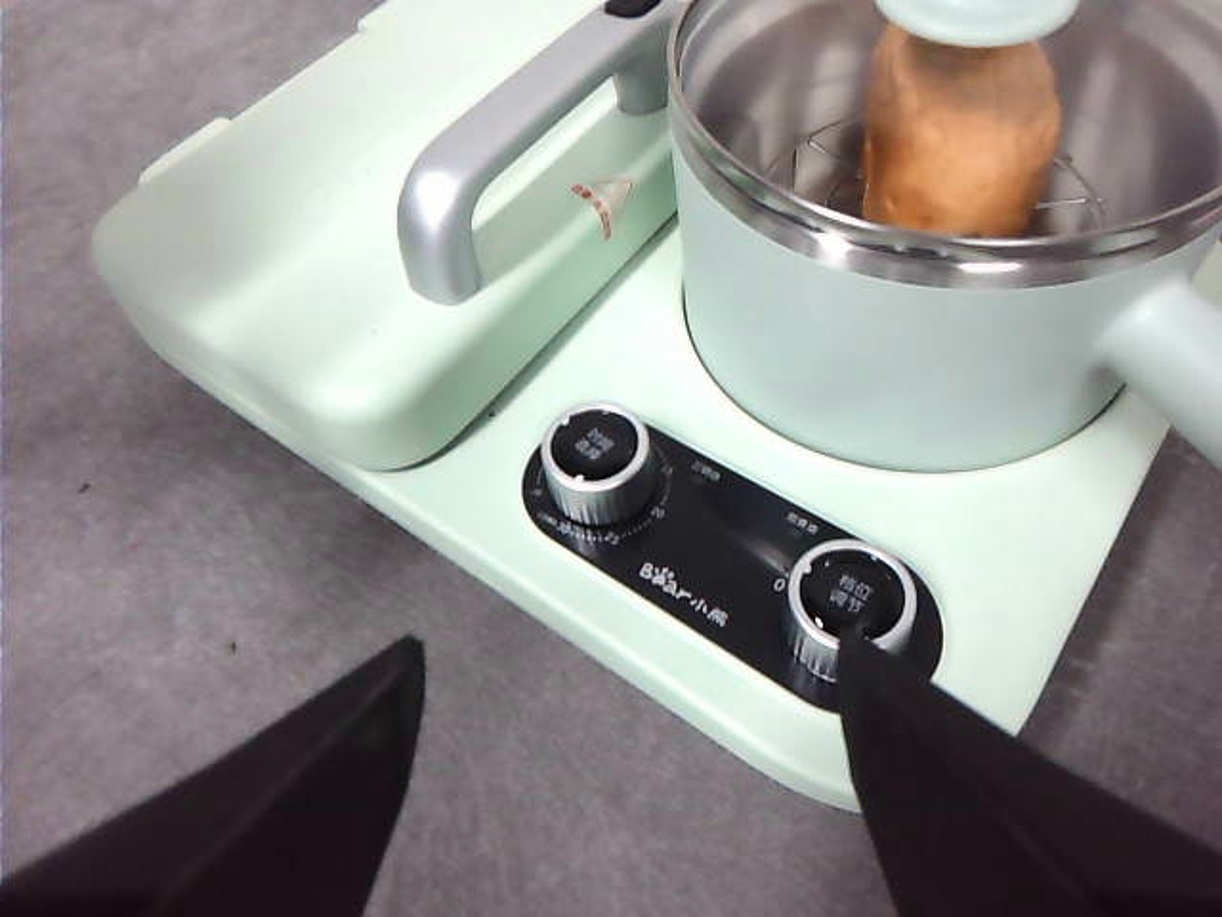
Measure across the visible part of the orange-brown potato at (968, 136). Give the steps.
Actual size ≈ 5.5 cm
Edges: (865, 122), (1058, 148)
Size in the image = √((1058 - 865)² + (148 - 122)²) = 195 px
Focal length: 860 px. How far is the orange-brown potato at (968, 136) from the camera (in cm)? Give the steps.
Distance = focal length · actual size / size in the image = 860 · 5.5 / 195 = 24.3 cm
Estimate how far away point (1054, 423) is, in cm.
25.0
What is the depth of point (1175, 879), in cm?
6.7
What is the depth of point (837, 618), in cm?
22.2
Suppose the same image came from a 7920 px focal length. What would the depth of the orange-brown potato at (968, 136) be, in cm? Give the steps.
Distance = focal length · actual size / size in the image = 7920 · 5.5 / 195 = 223.4 cm
